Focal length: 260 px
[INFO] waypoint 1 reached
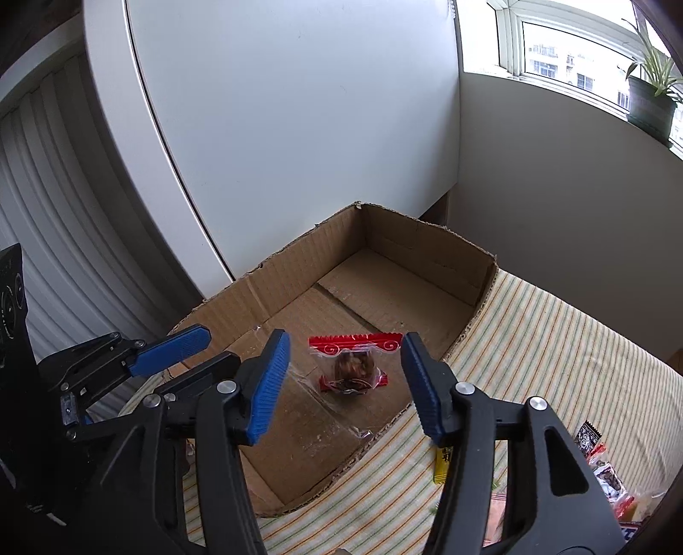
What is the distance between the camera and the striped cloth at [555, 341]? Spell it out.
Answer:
eighteen centimetres
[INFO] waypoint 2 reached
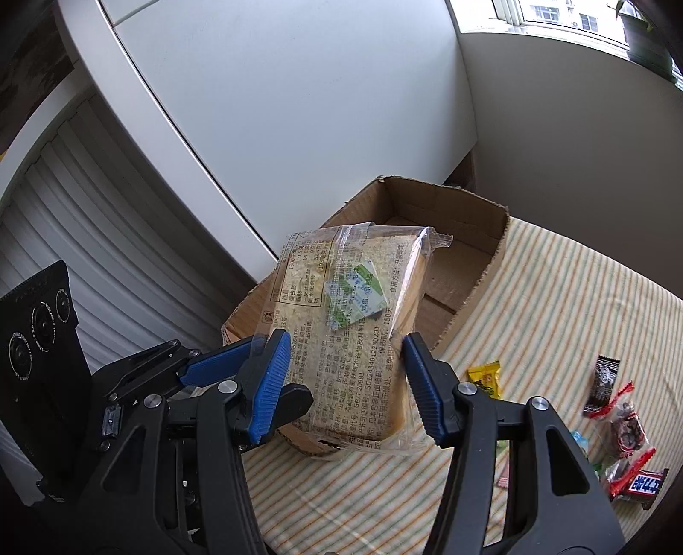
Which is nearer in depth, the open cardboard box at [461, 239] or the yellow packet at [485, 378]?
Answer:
the yellow packet
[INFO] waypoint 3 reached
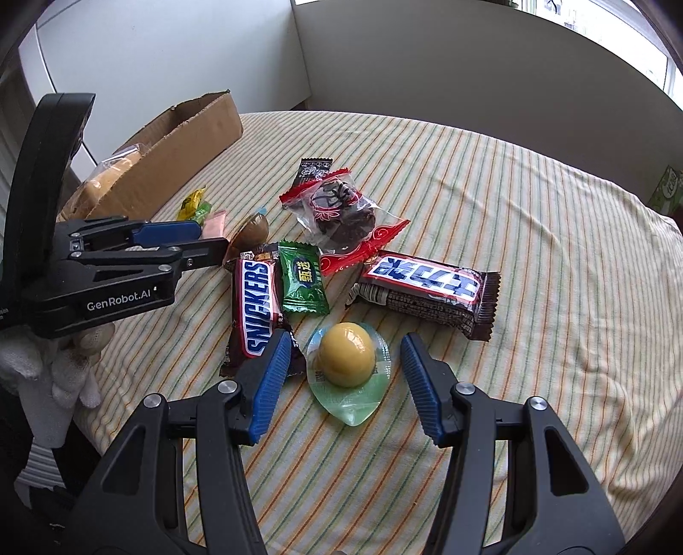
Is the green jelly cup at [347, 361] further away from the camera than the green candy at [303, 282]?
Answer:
nope
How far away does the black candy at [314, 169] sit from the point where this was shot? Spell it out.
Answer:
twenty centimetres
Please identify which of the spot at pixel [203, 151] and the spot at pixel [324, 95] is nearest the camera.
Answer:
the spot at pixel [203, 151]
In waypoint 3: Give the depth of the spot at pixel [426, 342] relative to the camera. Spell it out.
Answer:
twelve centimetres
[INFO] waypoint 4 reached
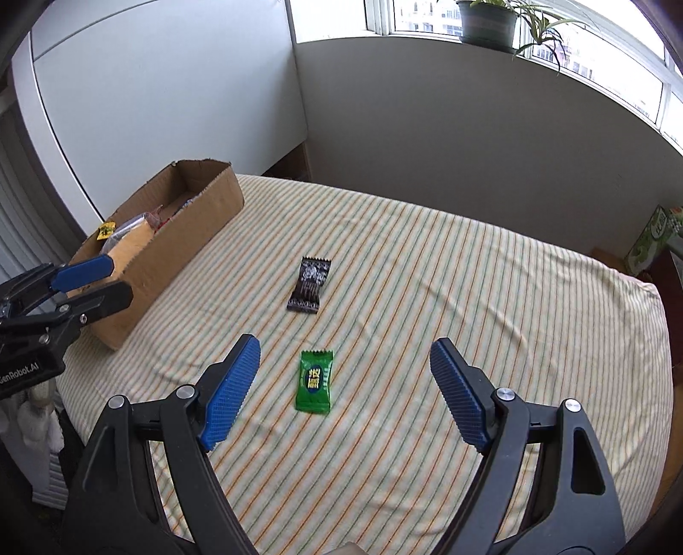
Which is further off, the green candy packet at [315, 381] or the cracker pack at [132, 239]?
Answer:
the cracker pack
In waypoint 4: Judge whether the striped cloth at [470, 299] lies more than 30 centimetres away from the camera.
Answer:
nope
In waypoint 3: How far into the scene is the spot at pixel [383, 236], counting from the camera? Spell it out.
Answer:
fourteen centimetres
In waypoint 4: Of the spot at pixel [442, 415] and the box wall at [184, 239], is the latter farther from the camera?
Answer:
yep
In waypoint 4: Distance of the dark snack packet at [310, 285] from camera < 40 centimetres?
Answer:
yep
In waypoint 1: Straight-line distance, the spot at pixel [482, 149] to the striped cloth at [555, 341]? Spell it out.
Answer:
fifty-three centimetres
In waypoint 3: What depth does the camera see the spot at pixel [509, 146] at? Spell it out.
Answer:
twenty-one centimetres
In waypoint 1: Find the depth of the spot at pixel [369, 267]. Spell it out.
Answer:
twenty-nine centimetres
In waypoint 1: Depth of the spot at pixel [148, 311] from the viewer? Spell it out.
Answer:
thirty-three centimetres
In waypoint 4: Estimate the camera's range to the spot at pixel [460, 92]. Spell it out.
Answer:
forty-six centimetres
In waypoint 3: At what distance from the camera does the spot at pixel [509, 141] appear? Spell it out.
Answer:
fifty-two centimetres
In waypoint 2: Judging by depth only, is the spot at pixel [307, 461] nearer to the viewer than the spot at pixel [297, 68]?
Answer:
yep
